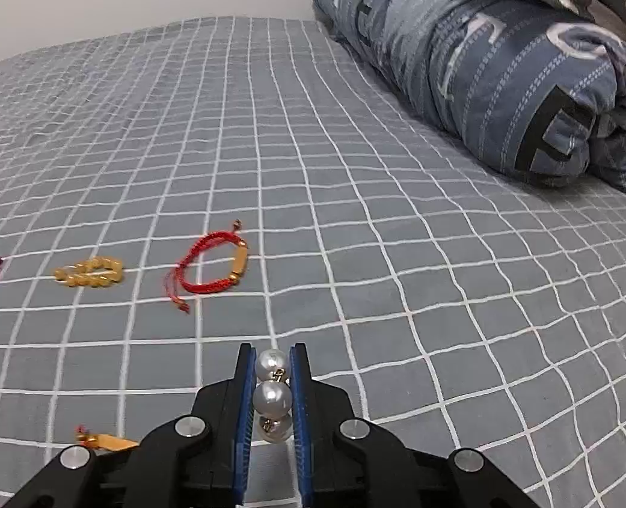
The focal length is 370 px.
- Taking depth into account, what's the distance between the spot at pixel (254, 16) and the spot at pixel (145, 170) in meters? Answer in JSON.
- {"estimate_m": 0.825}
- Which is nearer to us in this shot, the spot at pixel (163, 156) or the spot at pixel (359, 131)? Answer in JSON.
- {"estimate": "spot at pixel (163, 156)"}
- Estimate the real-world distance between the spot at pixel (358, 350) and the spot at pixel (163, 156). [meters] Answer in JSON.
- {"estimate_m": 0.351}
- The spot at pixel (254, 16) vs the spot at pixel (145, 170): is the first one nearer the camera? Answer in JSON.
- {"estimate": false}
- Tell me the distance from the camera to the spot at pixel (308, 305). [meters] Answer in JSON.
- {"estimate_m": 0.262}
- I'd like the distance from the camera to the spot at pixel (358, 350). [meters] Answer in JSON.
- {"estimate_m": 0.238}
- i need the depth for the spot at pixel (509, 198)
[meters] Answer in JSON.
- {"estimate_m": 0.393}
